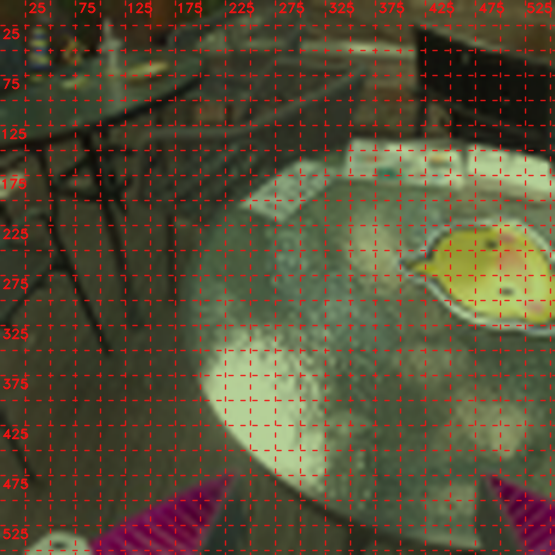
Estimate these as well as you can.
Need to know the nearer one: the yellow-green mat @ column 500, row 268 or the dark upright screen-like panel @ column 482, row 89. the yellow-green mat
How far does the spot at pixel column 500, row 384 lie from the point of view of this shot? about 51.0 centimetres
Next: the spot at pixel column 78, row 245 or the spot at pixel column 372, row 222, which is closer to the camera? the spot at pixel column 372, row 222
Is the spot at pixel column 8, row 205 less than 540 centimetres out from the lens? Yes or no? yes
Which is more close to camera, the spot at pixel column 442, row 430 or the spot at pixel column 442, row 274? the spot at pixel column 442, row 430
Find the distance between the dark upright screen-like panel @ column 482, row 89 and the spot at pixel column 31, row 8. about 434.9 centimetres
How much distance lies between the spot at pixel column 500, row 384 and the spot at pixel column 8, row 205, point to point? about 267.1 centimetres
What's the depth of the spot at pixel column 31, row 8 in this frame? about 378.5 centimetres
